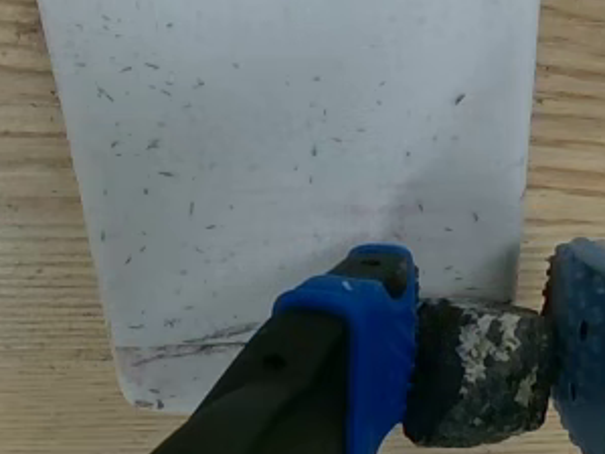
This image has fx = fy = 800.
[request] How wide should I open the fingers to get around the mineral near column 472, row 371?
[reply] 2.2 centimeters
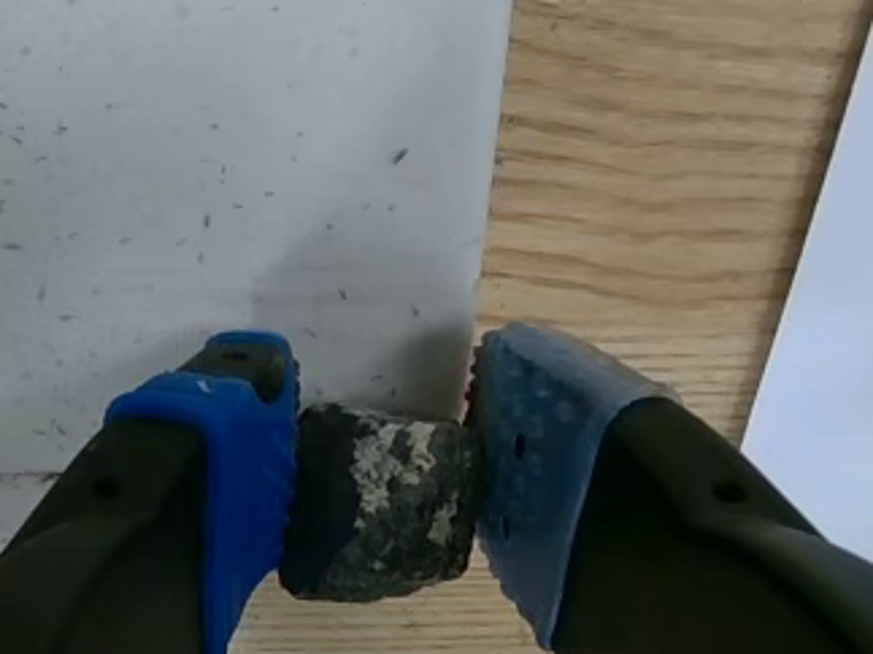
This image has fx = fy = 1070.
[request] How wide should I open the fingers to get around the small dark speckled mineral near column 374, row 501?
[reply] 2.2 centimeters
